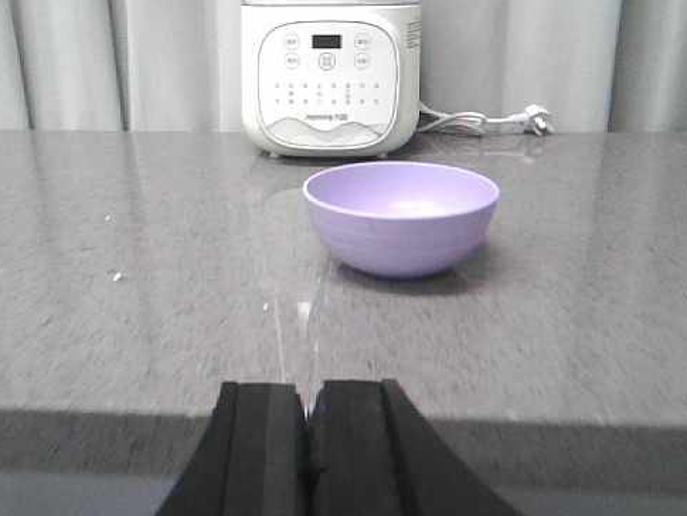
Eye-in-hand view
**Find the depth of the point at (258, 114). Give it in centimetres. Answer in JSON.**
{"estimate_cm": 74.4}

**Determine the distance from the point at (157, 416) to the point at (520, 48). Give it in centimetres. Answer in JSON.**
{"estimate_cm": 73.1}

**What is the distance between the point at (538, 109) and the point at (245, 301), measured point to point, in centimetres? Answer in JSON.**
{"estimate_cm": 58.5}

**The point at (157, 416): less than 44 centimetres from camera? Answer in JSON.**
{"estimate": true}

